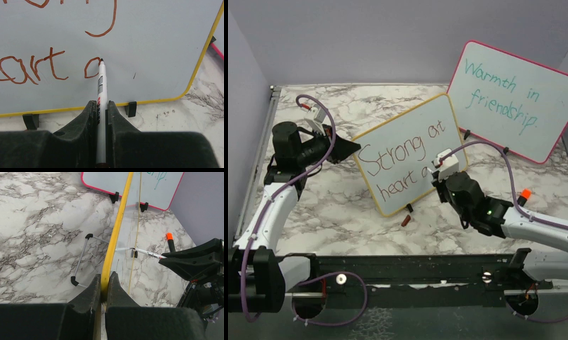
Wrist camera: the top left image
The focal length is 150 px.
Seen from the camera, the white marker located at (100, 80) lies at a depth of 163 mm.
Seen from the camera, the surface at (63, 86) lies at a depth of 209 mm.
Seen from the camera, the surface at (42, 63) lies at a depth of 186 mm.
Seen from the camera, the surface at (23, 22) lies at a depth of 156 mm.
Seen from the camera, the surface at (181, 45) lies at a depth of 206 mm.
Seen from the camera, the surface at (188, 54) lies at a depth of 217 mm.
